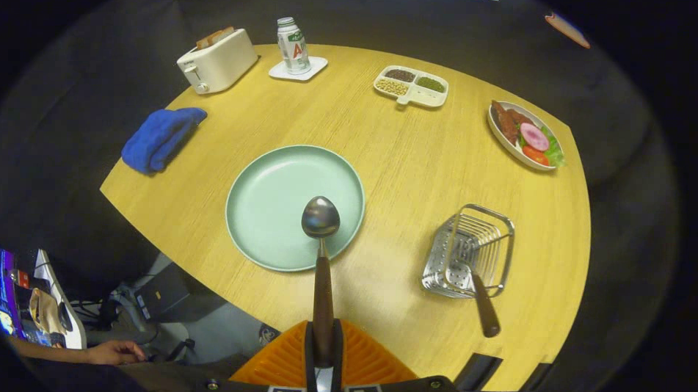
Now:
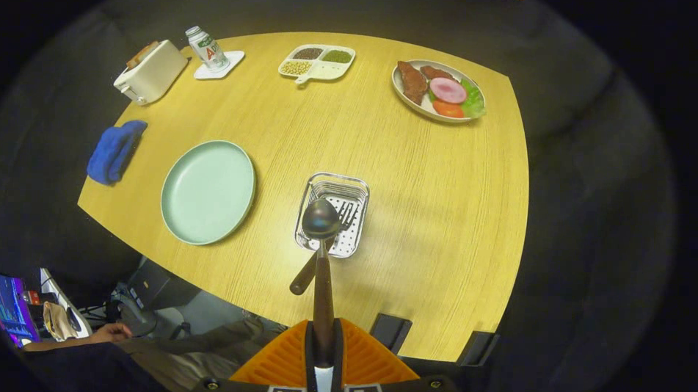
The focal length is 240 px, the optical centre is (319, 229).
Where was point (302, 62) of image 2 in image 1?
[398, 82]
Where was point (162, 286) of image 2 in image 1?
[178, 301]
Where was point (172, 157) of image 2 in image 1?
[241, 156]
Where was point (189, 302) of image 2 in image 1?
[200, 319]
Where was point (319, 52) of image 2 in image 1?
[412, 76]
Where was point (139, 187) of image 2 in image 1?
[188, 183]
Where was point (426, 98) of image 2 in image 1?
[518, 141]
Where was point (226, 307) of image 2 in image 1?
[244, 332]
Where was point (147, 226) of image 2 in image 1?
[195, 234]
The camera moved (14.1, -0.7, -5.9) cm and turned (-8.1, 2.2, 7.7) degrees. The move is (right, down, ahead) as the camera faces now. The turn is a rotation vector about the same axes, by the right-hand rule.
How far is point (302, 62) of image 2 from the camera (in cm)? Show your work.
In image 1: (398, 82)
Lens distortion: too large to triangulate
Estimated depth ≈ 41.9 cm
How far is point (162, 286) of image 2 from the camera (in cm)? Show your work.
In image 1: (178, 301)
Lens distortion: too large to triangulate
Estimated depth ≈ 80.1 cm
